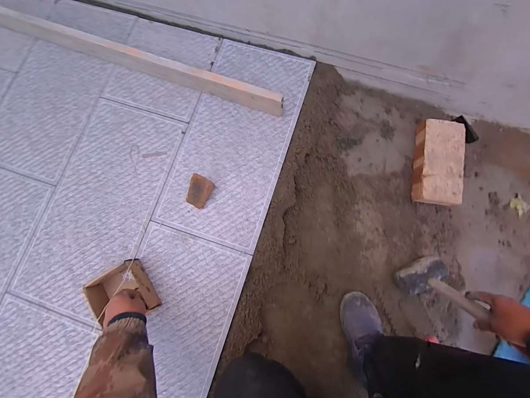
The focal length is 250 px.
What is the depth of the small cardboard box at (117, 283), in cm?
60.2
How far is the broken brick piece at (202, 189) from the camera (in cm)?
66.0
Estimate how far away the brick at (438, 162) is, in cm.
73.5
